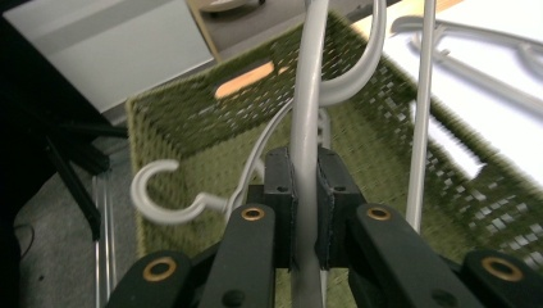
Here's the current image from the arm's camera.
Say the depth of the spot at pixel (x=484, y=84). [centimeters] Close to 35.1 centimeters.
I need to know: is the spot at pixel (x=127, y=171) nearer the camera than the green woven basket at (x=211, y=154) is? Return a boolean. False
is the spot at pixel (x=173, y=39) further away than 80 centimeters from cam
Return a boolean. True
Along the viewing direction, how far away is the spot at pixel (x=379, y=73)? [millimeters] Maybe 275 millimeters.
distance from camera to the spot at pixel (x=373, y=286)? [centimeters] I'd estimate 6.7 centimeters.
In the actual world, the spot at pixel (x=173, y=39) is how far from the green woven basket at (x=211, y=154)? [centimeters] approx 113.0 centimeters
